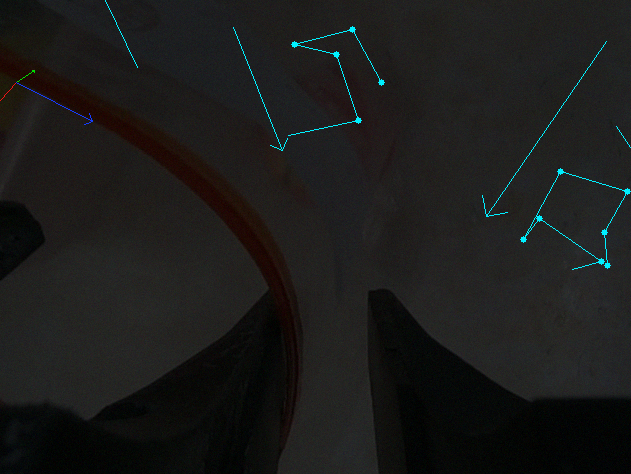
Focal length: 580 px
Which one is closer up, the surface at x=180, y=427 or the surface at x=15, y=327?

surface at x=180, y=427

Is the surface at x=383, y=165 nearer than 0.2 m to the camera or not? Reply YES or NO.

NO

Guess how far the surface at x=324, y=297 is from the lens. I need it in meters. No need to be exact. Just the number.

0.40

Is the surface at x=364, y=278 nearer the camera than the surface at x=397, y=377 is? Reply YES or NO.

NO

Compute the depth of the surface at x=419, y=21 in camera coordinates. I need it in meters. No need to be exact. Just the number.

0.37

